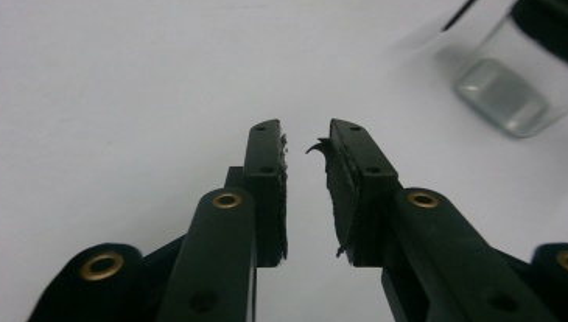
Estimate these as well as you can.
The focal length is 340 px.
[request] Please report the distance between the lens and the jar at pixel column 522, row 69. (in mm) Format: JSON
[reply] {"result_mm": 227}
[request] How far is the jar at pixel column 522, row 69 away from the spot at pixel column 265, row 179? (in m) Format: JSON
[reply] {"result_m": 0.232}
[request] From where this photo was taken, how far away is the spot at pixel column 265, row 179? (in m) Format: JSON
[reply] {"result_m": 0.078}
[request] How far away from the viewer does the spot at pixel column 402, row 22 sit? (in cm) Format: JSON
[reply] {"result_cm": 30.3}
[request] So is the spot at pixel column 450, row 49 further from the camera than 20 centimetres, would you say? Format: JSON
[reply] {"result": true}
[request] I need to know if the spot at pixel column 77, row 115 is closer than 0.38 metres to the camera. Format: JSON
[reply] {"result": true}
